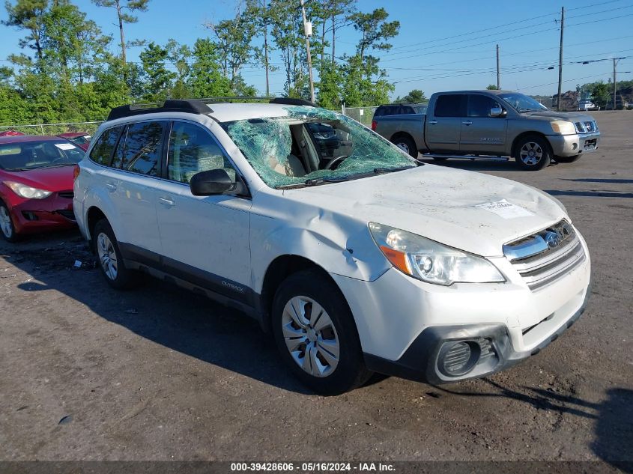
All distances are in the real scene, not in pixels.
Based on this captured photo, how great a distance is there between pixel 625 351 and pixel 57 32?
48233 millimetres

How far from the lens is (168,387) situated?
12.0 feet

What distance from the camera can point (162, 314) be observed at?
16.5ft

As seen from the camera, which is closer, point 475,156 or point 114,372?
point 114,372

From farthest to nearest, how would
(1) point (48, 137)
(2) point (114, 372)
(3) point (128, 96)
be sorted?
1. (3) point (128, 96)
2. (1) point (48, 137)
3. (2) point (114, 372)

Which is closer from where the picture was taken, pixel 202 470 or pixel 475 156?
pixel 202 470

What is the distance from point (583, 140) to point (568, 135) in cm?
63

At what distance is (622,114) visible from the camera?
41.8m

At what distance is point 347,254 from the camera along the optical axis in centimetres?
306

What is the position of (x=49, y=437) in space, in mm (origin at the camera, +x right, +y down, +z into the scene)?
(-1524, 1147, 3189)

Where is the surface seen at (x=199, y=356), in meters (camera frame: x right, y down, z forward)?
(-0.86, 0.88, 4.11)

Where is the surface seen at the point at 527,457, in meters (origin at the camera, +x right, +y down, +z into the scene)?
(1.04, 1.09, 2.76)

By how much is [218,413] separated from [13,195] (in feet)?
19.6

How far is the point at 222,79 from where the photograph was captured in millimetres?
38469

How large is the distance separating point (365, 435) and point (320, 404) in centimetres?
42

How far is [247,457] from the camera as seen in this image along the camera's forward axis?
2896 millimetres

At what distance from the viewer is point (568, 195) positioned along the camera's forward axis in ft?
30.8

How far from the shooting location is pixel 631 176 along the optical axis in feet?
36.6

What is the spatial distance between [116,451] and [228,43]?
4646cm

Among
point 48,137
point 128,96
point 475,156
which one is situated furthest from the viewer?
point 128,96

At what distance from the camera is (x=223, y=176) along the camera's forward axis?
3.70 meters

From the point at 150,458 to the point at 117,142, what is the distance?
3.43 metres

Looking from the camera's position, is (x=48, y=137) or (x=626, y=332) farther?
(x=48, y=137)
